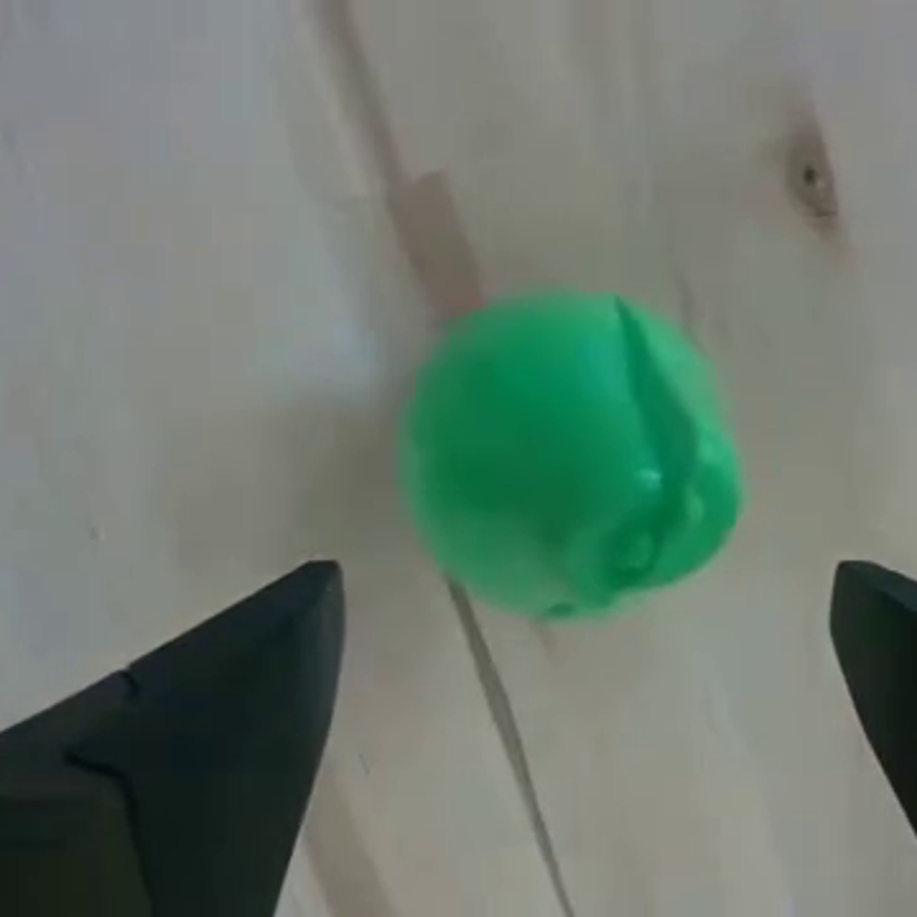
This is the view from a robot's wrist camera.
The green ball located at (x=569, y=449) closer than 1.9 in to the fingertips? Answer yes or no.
yes
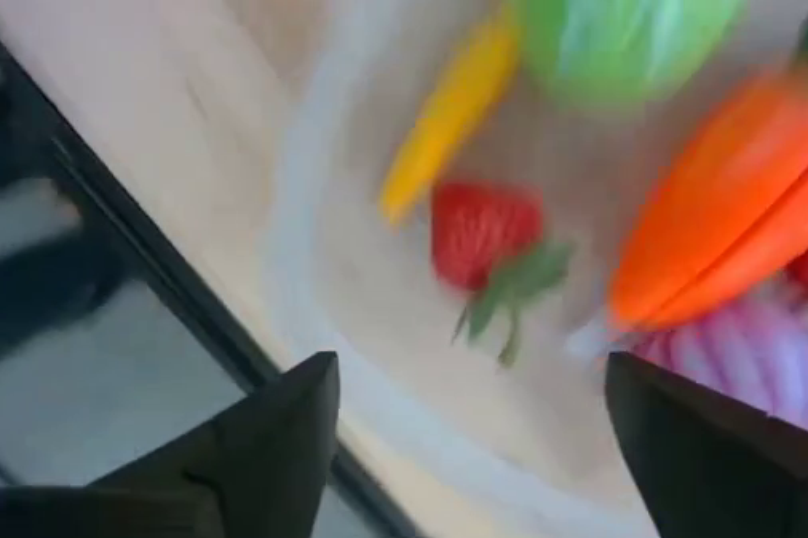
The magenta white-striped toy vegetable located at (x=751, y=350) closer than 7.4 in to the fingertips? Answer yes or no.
yes
